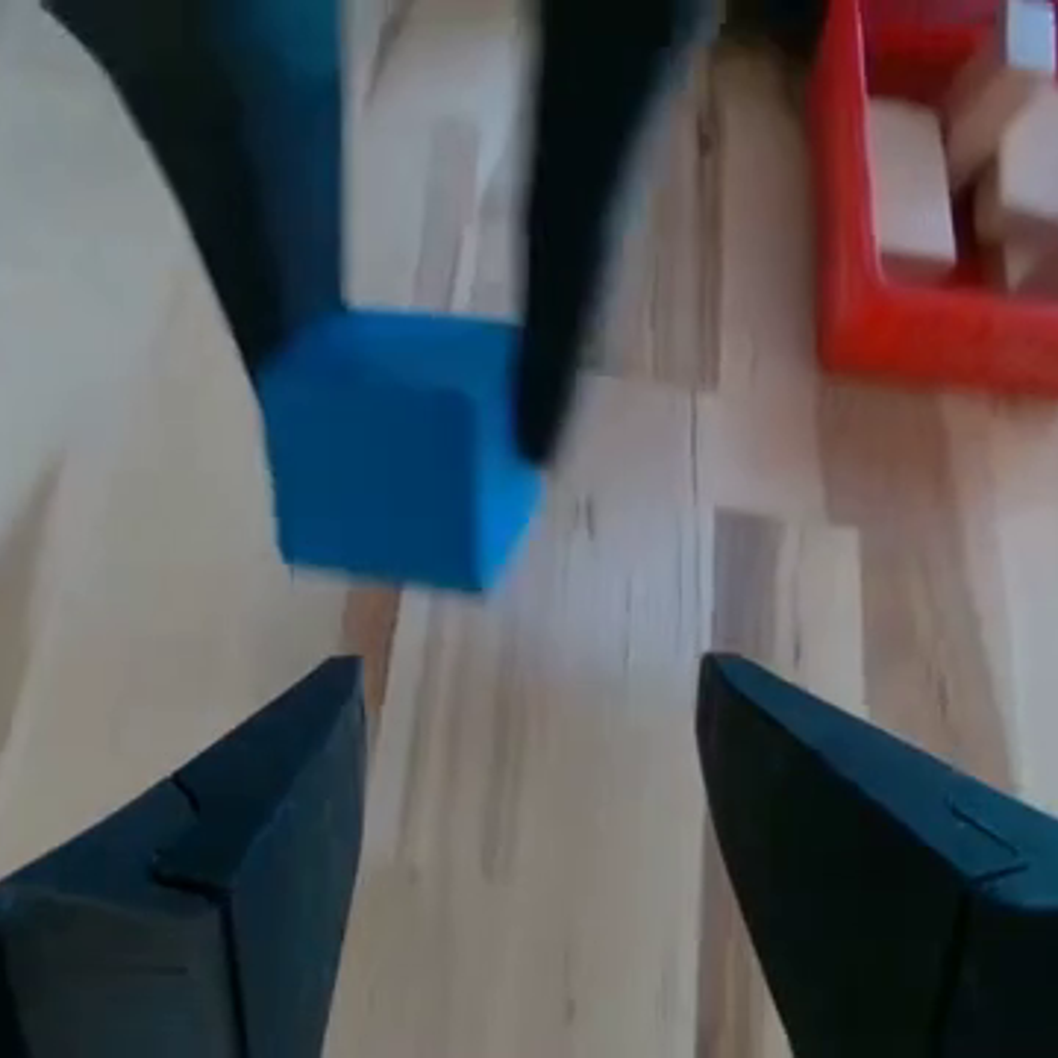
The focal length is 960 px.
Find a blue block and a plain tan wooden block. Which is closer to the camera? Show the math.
Blue block: at (407, 486), depth ≈ 12.1 cm
Plain tan wooden block: at (1006, 72), depth ≈ 29.3 cm
Comparison: 12.1 < 29.3
Closer to the camera: blue block
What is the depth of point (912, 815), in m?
0.068
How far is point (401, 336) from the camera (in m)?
0.127
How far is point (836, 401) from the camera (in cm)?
30.6
